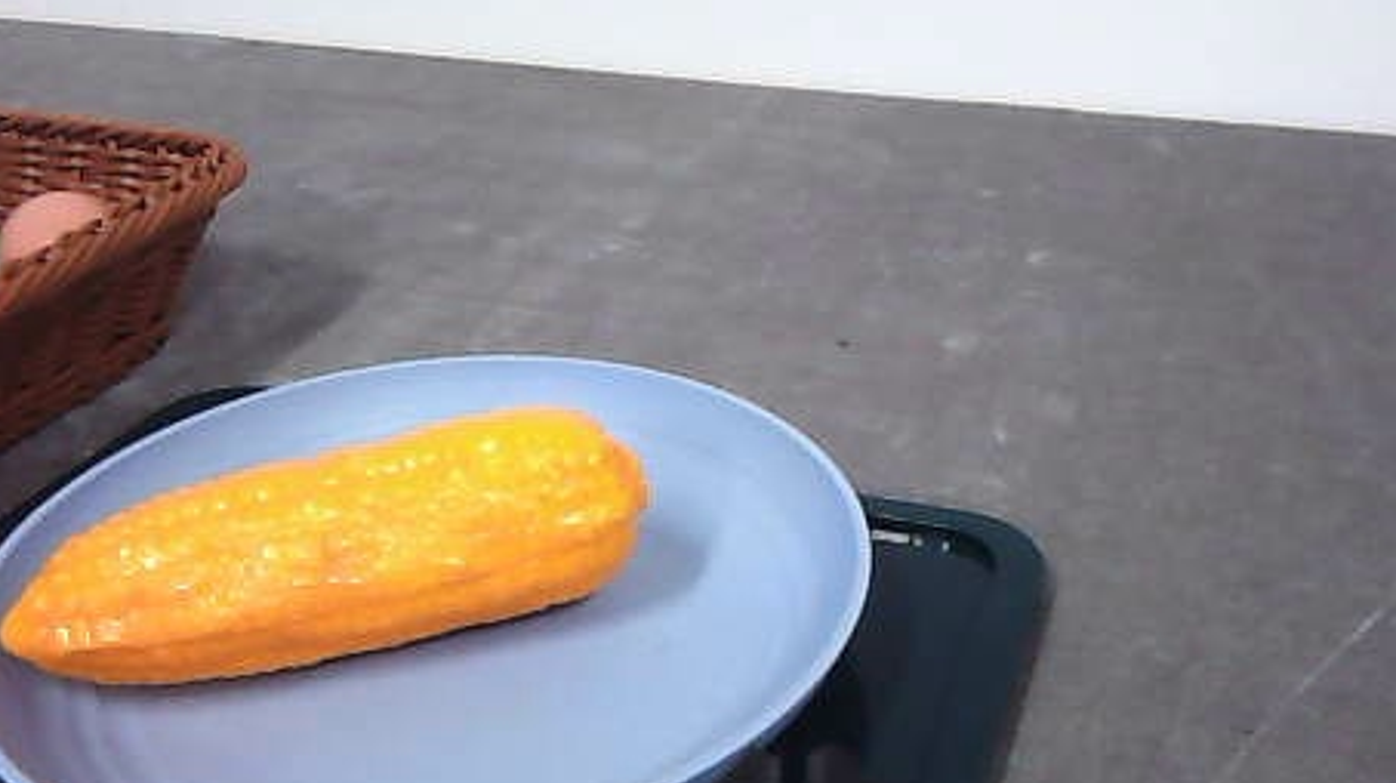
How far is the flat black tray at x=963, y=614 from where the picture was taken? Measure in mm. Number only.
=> 343
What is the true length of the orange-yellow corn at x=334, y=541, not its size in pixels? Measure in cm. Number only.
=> 13.8
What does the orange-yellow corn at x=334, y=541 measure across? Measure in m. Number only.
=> 0.045
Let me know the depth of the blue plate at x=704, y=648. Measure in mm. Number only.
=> 323
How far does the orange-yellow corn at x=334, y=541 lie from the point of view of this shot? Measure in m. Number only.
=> 0.300
